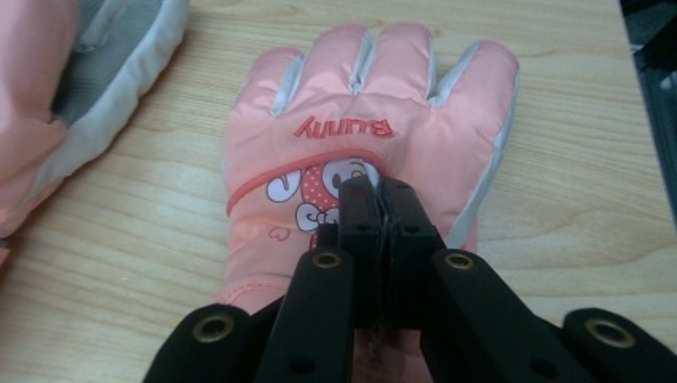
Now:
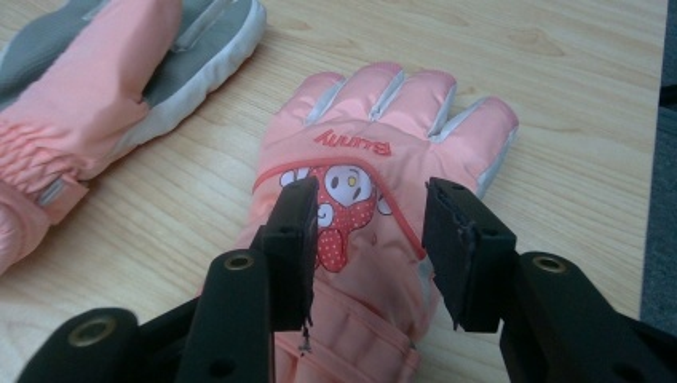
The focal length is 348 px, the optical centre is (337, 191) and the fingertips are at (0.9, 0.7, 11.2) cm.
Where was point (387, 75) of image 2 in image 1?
[354, 38]
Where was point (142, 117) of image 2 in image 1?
[60, 140]
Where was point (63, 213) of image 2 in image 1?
out of view
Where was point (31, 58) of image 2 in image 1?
out of view
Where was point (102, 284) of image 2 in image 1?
[62, 366]
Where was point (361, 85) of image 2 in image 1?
[328, 54]
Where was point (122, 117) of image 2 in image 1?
[30, 144]
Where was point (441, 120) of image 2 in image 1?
[433, 79]
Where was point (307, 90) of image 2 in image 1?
[262, 72]
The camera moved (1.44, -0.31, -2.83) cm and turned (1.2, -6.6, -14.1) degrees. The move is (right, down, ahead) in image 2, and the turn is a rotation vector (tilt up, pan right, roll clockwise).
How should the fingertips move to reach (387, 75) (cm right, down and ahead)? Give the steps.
In image 1: (354, 38)
Lens distortion: small
Corrected for the turn = (354, 38) rotated by (-1.2, 6.6, 14.1) degrees = (430, 58)
Parallax in x = 430 − 387 = 43 px
Pixels from centre = 430 − 337 = 93 px
Depth = (focal length × move right − pixels from centre × move ahead) ÷ parallax = (348 × 1.44 − 93 × (-2.83)) ÷ 43 = (501.12 − (-263.19)) ÷ 43 = 764.31 ÷ 43 = 17.8 cm
Right of the camera = (x − centre x) × depth ÷ focal length = (387 − 337) × 17.8 ÷ 348 = 2.6 cm
Down from the camera = (y − centre y) × depth ÷ focal length = (75 − 191) × 17.8 ÷ 348 = -5.9 cm
Offset = (right, down, depth) − fingertips = (2.6, -5.9, 17.8) − (0.9, 0.7, 11.2) = (1.7, -6.6, 6.6) cm
Between the fingers? no
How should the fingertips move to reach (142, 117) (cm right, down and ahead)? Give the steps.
In image 1: (60, 140)
Lens distortion: small
Corrected for the turn = (60, 140) rotated by (-1.2, 6.6, 14.1) degrees = (139, 95)
Parallax in y = 95 − 117 = -22 px
Pixels from centre = 95 − 191 = -96 px
Depth = (focal length × move down − pixels from centre × move ahead) ÷ parallax = (348 × (-0.31) − (-96) × (-2.83)) ÷ (-22) = (-107.88 − 271.68) ÷ (-22) = -379.56 ÷ (-22) = 17.3 cm
Right of the camera = (x − centre x) × depth ÷ focal length = (142 − 337) × 17.3 ÷ 348 = -9.7 cm
Down from the camera = (y − centre y) × depth ÷ focal length = (117 − 191) × 17.3 ÷ 348 = -3.7 cm
Offset = (right, down, depth) − fingertips = (-9.7, -3.7, 17.3) − (0.9, 0.7, 11.2) = (-10.6, -4.4, 6.1) cm
Between the fingers? no
